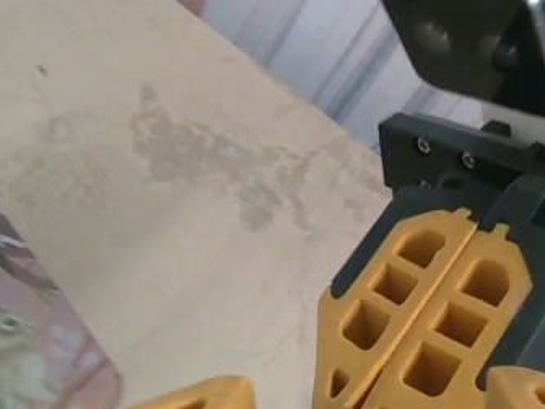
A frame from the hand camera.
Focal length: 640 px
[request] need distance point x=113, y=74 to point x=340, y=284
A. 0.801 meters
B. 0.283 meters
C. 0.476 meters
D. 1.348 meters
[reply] C
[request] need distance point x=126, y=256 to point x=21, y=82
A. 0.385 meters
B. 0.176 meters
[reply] B
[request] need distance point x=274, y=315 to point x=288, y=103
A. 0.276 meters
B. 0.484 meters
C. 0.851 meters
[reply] A
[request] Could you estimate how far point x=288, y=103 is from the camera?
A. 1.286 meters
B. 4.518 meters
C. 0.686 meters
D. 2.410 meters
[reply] C
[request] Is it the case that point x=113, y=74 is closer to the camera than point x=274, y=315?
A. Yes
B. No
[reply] B
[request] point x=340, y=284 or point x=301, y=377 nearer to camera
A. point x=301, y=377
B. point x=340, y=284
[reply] B
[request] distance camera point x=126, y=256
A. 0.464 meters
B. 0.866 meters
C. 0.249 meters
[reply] A
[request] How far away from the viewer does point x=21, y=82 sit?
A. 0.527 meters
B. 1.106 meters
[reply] A
